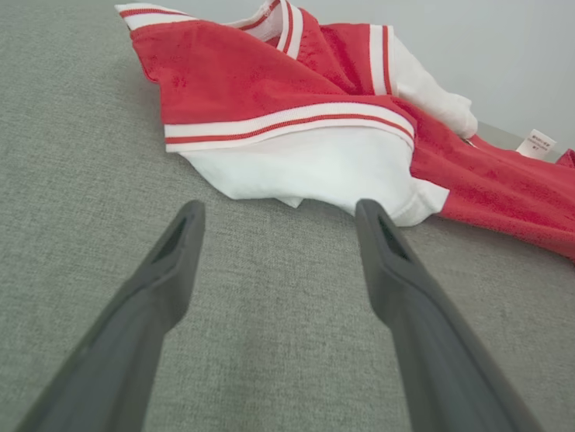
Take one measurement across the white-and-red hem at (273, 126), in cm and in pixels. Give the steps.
Actual size: about 14.3 cm
Endpoints: (164, 128), (411, 125)
Apparent size = sqrt((411 - 164)^2 + (128 - 125)^2) = 247 px
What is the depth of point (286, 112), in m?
0.207
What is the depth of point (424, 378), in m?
0.065
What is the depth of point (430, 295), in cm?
7.4
